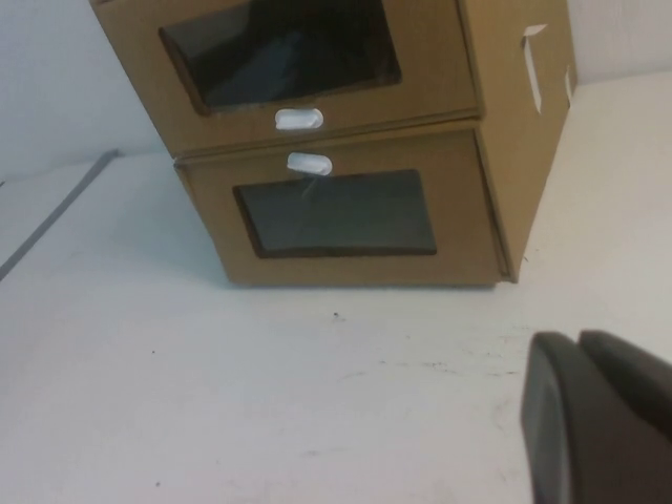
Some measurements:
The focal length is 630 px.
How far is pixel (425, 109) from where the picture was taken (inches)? I'd say 17.3 in.
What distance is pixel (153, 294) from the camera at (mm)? Close to 695 mm.
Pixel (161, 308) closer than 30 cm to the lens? No
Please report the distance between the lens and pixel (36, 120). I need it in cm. About 111.9 cm.
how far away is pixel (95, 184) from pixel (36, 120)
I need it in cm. They're about 17.6 cm apart.
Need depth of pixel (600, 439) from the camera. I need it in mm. It's about 69 mm away.
